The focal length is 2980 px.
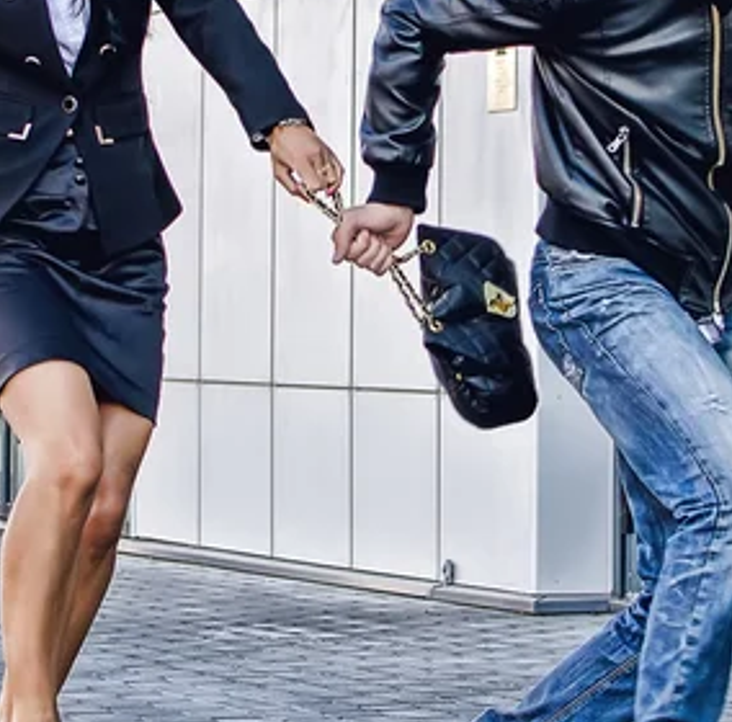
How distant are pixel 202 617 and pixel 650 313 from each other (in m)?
5.63

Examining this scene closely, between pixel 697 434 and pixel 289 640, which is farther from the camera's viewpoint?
pixel 289 640

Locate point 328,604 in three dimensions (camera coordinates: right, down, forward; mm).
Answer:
(-133, 867, 10640)

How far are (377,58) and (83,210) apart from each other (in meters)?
0.64

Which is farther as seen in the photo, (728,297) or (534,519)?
(534,519)

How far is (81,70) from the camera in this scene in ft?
17.1

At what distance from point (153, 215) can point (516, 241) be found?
16.9ft

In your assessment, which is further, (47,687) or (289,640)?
(289,640)

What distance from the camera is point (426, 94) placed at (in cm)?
487

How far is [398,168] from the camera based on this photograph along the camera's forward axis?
4.81 meters

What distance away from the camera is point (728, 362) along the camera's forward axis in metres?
4.82

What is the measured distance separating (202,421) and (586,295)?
7866mm

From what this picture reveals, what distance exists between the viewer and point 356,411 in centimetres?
1139

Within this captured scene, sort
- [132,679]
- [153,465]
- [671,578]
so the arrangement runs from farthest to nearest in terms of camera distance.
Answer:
[153,465] > [132,679] > [671,578]

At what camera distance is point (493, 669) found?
8649 millimetres

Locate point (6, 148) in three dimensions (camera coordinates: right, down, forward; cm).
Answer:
(-62, -37, 514)

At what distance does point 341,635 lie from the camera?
9.56 metres

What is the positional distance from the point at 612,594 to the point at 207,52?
17.7ft

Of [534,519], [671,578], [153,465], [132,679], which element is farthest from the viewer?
[153,465]

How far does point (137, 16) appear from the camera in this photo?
5319mm

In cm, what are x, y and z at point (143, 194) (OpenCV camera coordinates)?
(-39, -29, 522)

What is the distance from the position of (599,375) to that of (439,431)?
20.1 feet

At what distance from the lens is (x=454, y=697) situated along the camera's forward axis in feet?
26.2
